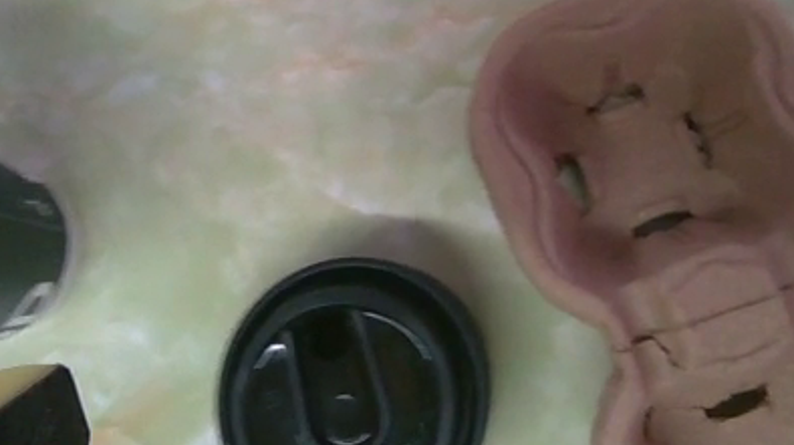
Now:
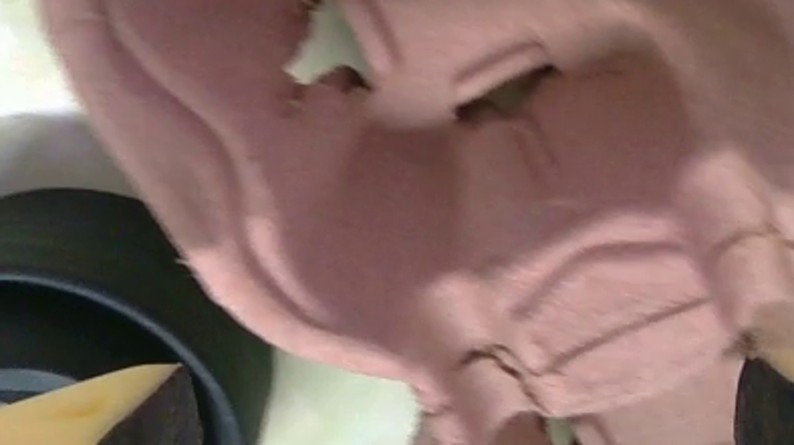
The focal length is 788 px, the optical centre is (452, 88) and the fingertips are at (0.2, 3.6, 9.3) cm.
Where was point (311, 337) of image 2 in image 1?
[561, 283]
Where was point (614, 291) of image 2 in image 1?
[726, 283]
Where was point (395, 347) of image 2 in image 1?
[604, 299]
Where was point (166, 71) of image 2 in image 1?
[518, 142]
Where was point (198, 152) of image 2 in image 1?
[523, 178]
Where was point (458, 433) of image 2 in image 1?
[634, 368]
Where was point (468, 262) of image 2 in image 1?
[644, 275]
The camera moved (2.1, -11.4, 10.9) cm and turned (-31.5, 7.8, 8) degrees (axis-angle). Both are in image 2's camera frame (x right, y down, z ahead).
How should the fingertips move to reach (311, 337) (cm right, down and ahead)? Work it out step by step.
In image 1: (561, 283)
Lens distortion: small
With the camera's turn undone = (561, 283) rotated by (31.5, -7.8, -8) degrees = (447, -171)
Disparity in y = -171 - 337 = -508 px
Pixels from centre = -171 - 88 = -259 px
Depth = (focal length · move down - pixels from centre · move ahead) / disparity = (788 · (-11.4) - (-259) · 10.9) / (-508) = (-8983.2 - (-2823.1)) / (-508) = -6160.1 / (-508) = 12.1 cm
Right of the camera = (x - centre x) · depth / focal length = (311 - 452) · 12.1 / 788 = -2.2 cm
Down from the camera = (y - centre y) · depth / focal length = (337 - 88) · 12.1 / 788 = 3.8 cm
From the fingertips = (right, down, depth) - fingertips = (-2.2, 3.8, 12.1) - (0.2, 3.6, 9.3) = (-2.4, 0.2, 2.8) cm
Would closing now pinch that exact spot? no
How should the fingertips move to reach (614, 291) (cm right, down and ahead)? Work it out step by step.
In image 1: (726, 283)
Lens distortion: small
With the camera's turn undone = (726, 283) rotated by (31.5, -7.8, -8) degrees = (608, -194)
Disparity in y = -194 - 291 = -485 px
Pixels from centre = -194 - 88 = -282 px
Depth = (focal length · move down - pixels from centre · move ahead) / disparity = (788 · (-11.4) - (-282) · 10.9) / (-485) = (-8983.2 - (-3073.8)) / (-485) = -5909.4 / (-485) = 12.2 cm
Right of the camera = (x - centre x) · depth / focal length = (614 - 452) · 12.2 / 788 = 2.5 cm
Down from the camera = (y - centre y) · depth / focal length = (291 - 88) · 12.2 / 788 = 3.1 cm
From the fingertips = (right, down, depth) - fingertips = (2.5, 3.1, 12.2) - (0.2, 3.6, 9.3) = (2.3, -0.5, 2.9) cm
Would closing now pinch that exact spot? no
